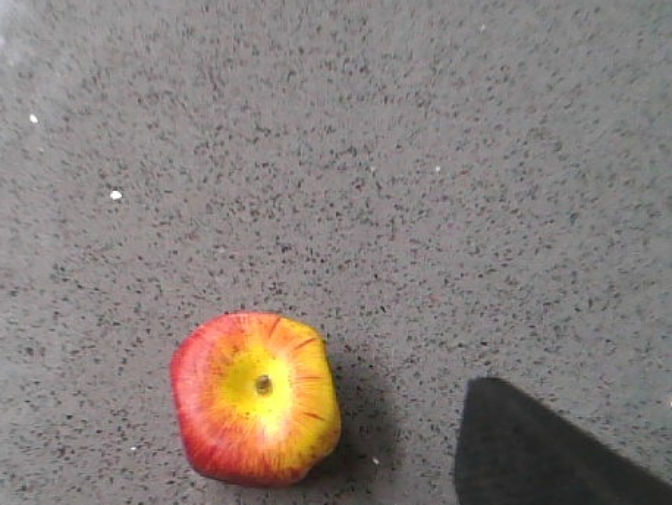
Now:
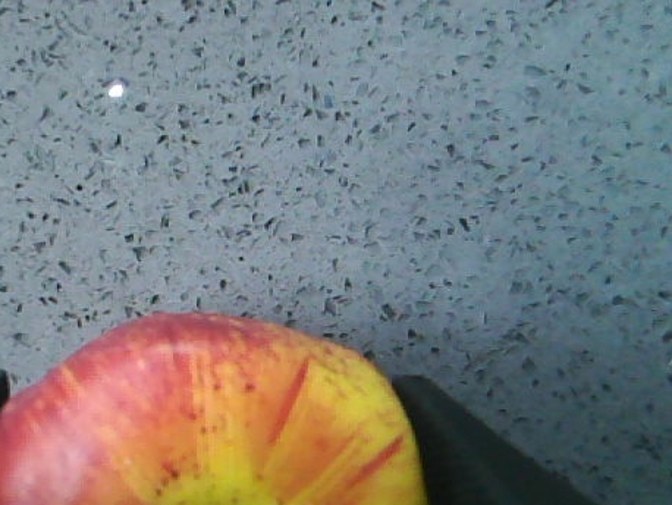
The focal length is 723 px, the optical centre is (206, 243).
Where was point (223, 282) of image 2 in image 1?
hidden
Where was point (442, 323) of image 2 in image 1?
[373, 352]
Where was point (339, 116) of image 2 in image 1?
[322, 260]
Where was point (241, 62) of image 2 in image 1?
[277, 237]
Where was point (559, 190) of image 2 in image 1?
[427, 293]
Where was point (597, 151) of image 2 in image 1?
[445, 276]
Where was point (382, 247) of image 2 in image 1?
[343, 317]
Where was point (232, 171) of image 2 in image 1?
[273, 282]
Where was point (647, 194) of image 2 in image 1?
[470, 295]
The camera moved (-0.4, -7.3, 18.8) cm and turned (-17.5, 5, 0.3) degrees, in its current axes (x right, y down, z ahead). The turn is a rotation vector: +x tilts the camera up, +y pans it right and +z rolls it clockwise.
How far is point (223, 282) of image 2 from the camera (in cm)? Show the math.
Same point in image 1: hidden, so can't triangulate
Estimated depth ≈ 15.5 cm
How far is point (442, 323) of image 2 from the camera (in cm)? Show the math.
Same point in image 1: (373, 352)
Lens distortion: small
Corrected for the turn = (373, 352) rotated by (17.5, -5, -0.3) degrees = (307, 129)
Disparity in y = 129 − 323 = -194 px
Pixels from centre = 129 − 243 = -114 px
Depth = (focal length × move down − pixels from centre × move ahead) / disparity = (723 × (-7.3) − (-114) × 18.8) / (-194) = (-5277.9 − (-2143.2)) / (-194) = -3134.7 / (-194) = 16.2 cm
